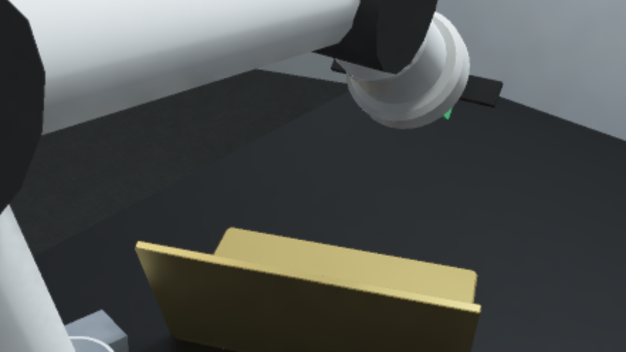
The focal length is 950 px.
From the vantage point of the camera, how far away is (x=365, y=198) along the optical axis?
1317 mm

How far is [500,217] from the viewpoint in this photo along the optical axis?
50.90 inches

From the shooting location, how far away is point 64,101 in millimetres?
305

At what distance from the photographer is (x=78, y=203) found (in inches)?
98.60

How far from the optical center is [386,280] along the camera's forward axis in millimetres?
1139

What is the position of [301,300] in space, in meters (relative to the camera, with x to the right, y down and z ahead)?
(-0.011, 0.116, 0.886)

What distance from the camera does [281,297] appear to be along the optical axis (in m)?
0.891

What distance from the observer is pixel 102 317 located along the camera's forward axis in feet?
3.238

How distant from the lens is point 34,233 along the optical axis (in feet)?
7.793

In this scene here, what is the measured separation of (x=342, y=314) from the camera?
891 millimetres
